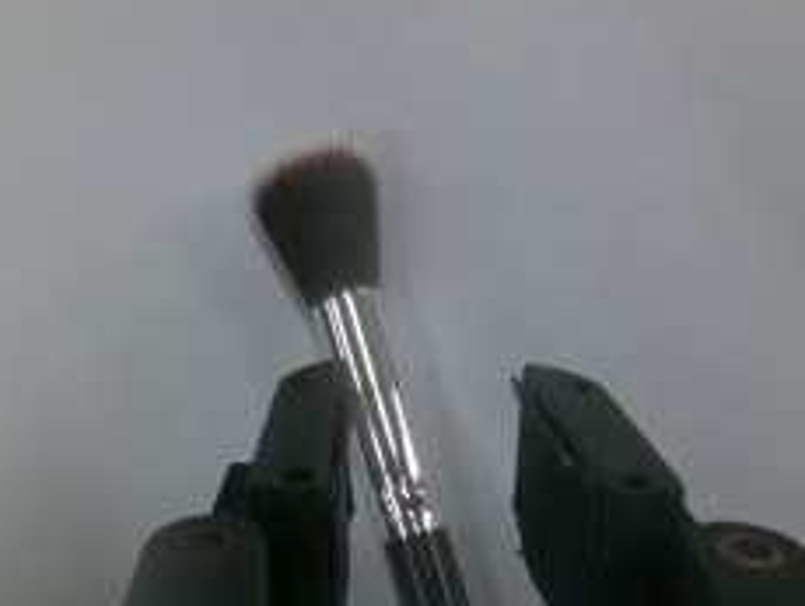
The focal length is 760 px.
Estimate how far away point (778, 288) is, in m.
0.14
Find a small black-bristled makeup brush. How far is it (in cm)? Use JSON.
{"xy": [316, 190], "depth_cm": 13.9}
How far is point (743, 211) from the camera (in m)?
0.15
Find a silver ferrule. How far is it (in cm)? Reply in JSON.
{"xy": [351, 320], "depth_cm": 13.8}
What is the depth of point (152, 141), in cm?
16.6
